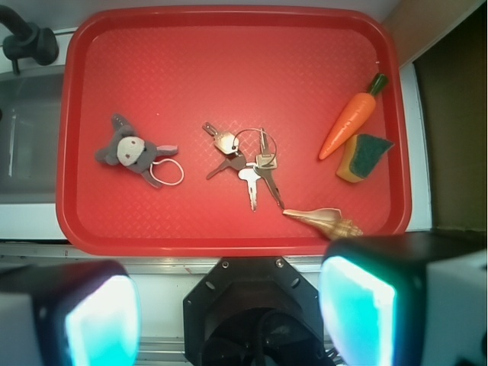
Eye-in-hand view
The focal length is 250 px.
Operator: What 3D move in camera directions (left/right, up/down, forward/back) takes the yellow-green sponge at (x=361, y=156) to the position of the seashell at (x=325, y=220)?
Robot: left: 43 millimetres, down: 72 millimetres and back: 1 millimetre
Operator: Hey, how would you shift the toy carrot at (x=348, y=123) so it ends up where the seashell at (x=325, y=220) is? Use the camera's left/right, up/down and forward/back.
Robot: left: 30 millimetres, down: 111 millimetres and back: 6 millimetres
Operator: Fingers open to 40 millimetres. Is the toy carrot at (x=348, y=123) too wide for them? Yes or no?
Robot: no
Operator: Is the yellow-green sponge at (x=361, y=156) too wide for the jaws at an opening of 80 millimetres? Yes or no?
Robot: no
